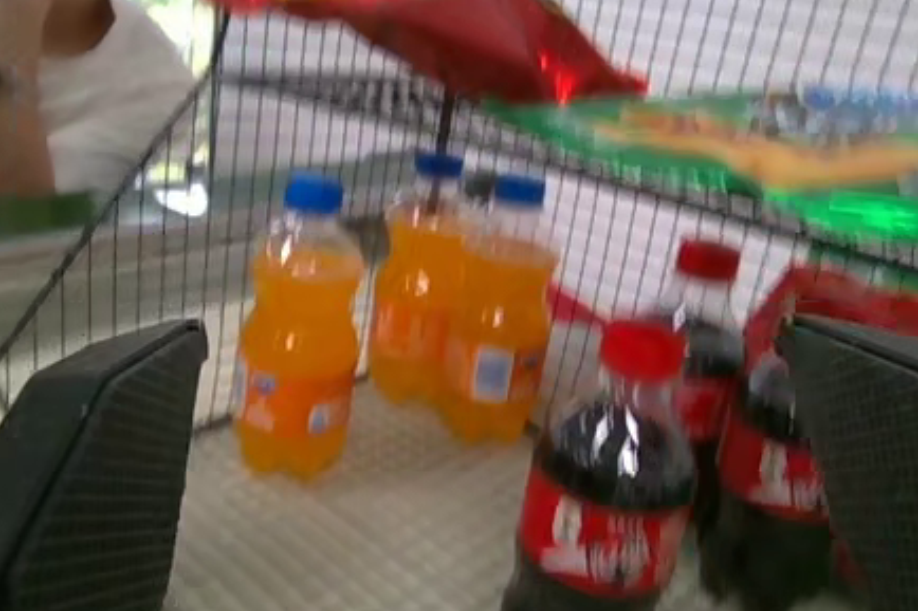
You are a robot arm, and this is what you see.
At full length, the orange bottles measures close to 151 millimetres.
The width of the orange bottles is 56 millimetres.
